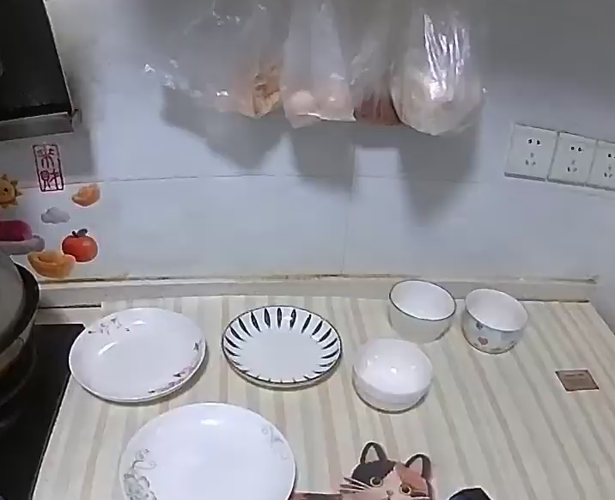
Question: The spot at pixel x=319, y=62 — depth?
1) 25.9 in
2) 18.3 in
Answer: 1

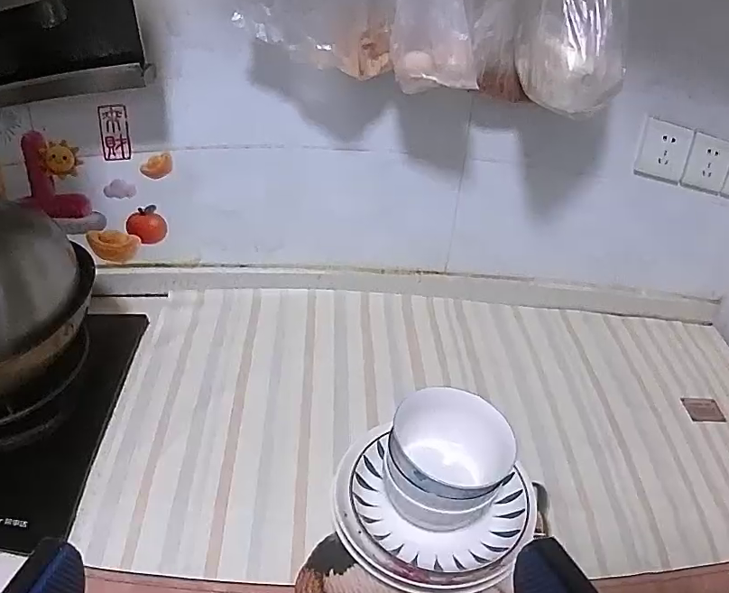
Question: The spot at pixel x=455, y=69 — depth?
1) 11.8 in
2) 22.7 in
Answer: 2

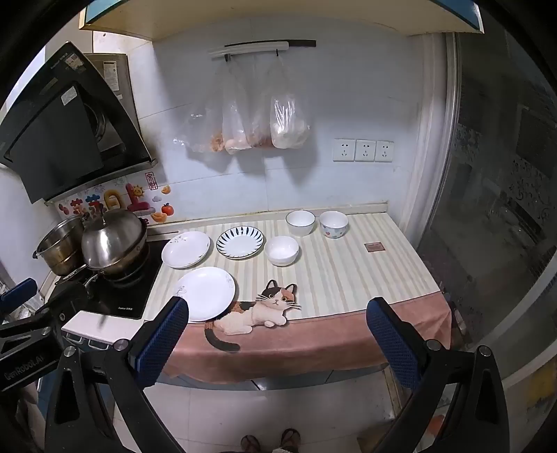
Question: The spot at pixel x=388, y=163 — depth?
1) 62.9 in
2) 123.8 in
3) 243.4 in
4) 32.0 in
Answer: 4

